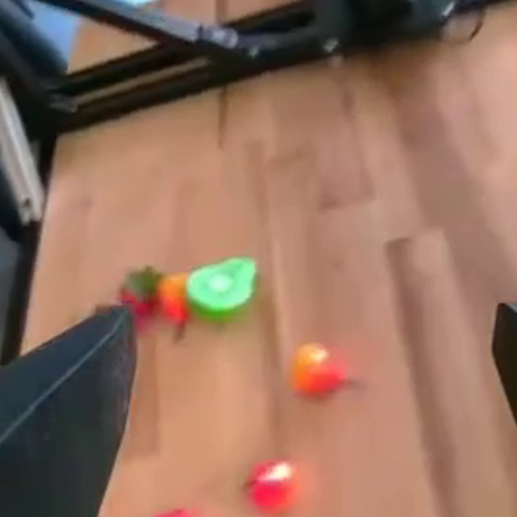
The small red fruit located at (275,479) is approximately 3 centimeters in width.
